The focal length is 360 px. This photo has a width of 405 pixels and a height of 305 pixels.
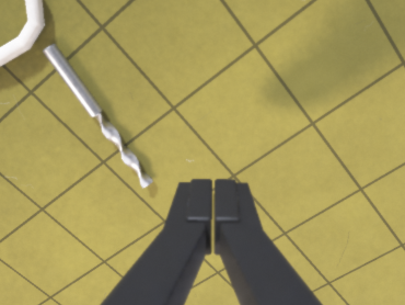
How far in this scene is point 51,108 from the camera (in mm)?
155

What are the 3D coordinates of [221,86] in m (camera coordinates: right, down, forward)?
(0.008, -0.027, 0.148)

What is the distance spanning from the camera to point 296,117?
153mm

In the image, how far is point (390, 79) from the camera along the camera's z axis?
144 millimetres

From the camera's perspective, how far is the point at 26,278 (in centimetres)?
20.2

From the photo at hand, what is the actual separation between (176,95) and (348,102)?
0.072 metres

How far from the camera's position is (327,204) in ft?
0.570

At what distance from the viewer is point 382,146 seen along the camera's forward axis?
6.24 inches

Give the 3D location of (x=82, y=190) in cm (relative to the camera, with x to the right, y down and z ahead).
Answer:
(-5.7, 1.8, 17.4)

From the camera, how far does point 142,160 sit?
0.166 m

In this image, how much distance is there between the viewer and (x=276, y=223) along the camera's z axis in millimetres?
180

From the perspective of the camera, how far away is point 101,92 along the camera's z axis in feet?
0.495

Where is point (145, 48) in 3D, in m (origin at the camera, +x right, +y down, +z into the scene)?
(-0.023, -0.042, 0.141)
